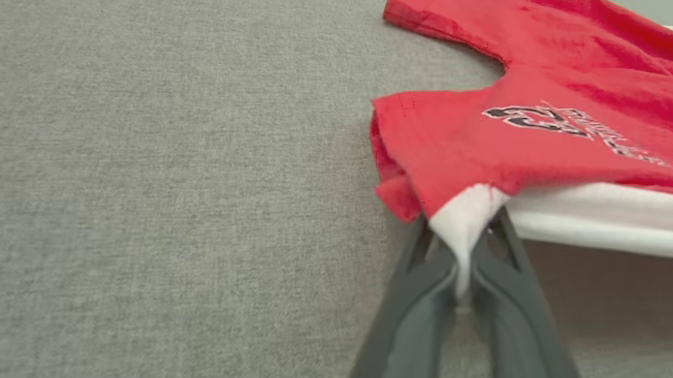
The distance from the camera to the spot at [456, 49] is 281 mm.
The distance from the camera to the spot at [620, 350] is 150 mm.
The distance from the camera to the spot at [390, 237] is 174 mm.
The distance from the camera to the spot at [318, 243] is 174 mm.
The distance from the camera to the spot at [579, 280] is 168 mm.
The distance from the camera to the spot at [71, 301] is 157 mm.
